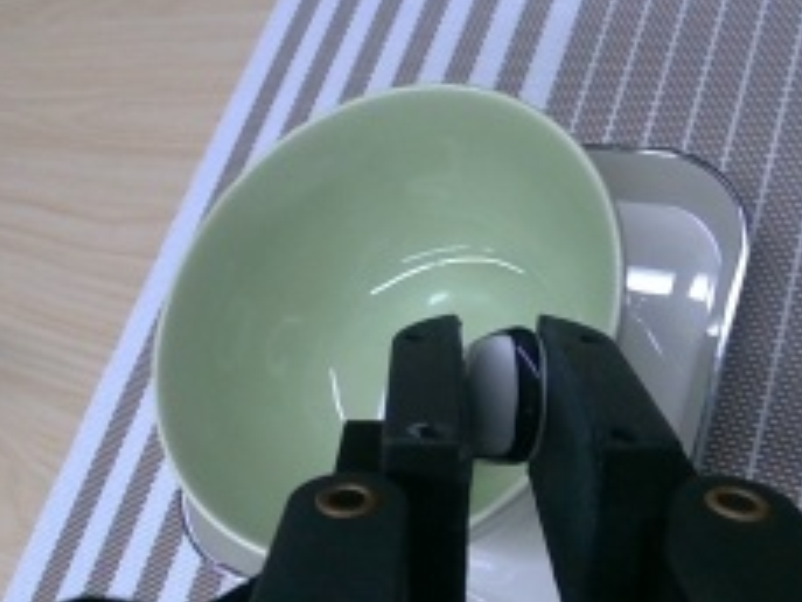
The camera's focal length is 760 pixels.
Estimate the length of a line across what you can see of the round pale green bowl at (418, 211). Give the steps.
Actual size ≈ 12.2 cm
Edge pixels: (159, 418), (580, 148)
Size in pixels = sqrt((580 - 159)^2 + (418 - 148)^2) = 500 px
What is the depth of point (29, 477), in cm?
30.2
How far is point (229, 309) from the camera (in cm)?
21.3
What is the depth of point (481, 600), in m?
0.206
